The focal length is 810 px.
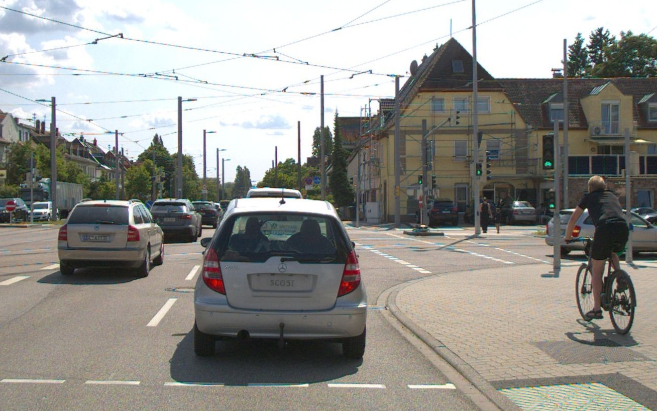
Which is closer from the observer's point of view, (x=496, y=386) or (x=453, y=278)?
(x=496, y=386)

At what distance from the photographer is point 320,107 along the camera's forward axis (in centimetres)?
6280

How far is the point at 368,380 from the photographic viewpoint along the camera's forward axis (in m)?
7.37

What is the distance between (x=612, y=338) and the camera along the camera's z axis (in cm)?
919

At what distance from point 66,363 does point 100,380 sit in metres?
0.81

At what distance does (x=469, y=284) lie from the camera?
15841 millimetres

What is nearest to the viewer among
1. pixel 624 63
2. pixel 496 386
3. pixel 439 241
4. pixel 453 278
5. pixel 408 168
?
pixel 496 386

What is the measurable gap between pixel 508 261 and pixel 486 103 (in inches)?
1469

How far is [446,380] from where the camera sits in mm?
7376

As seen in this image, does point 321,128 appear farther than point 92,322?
Yes

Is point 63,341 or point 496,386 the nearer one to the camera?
point 496,386

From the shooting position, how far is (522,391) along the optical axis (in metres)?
6.98

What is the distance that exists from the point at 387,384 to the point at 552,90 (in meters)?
56.4

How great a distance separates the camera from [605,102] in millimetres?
58088

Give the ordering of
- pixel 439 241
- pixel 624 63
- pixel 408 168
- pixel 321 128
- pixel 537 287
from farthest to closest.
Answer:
pixel 624 63, pixel 321 128, pixel 408 168, pixel 439 241, pixel 537 287

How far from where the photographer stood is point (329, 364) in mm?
7908

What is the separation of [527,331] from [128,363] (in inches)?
187

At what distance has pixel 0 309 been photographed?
1103 cm

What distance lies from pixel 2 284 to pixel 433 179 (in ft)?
149

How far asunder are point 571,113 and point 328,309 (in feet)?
179

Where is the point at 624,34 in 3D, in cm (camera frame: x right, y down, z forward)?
(2715, -1497, 7597)

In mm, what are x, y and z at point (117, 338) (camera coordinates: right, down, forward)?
(-2360, 1425, 8986)

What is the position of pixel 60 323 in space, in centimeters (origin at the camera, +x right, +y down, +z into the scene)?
(-337, 141, 1005)
